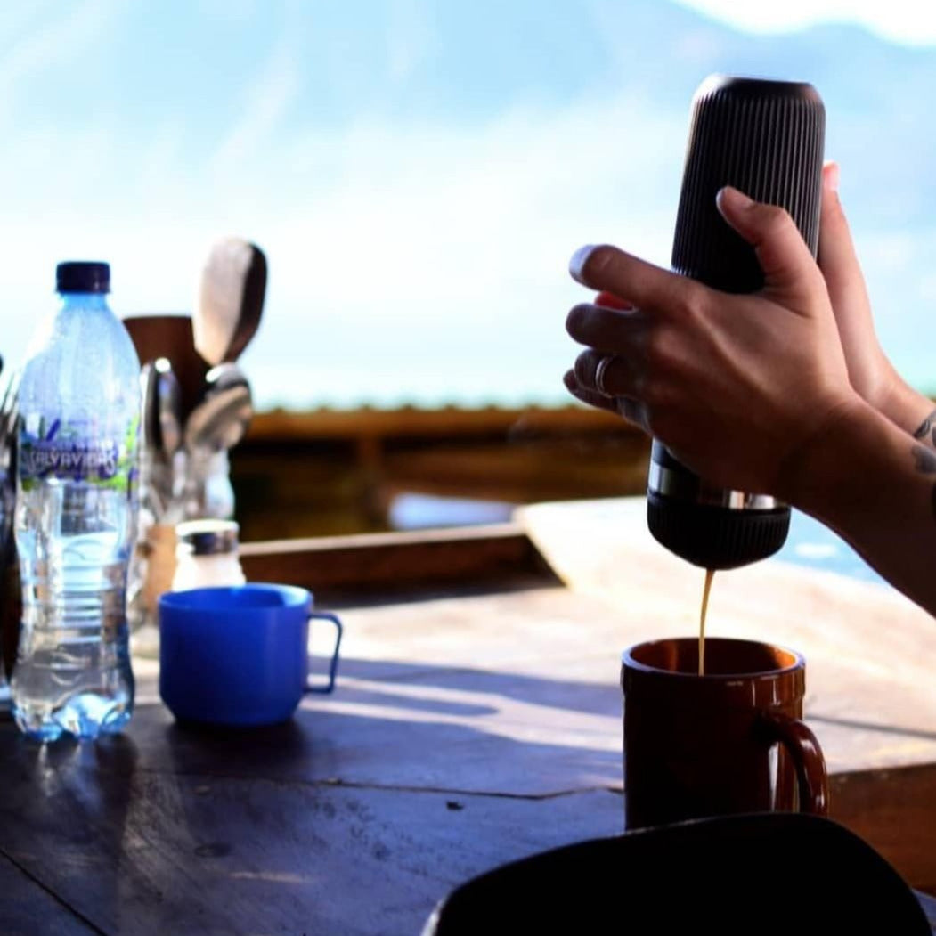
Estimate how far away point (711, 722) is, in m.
0.64
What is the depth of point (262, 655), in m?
0.99
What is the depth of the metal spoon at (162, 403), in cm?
128.5
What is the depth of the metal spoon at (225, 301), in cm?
128.8
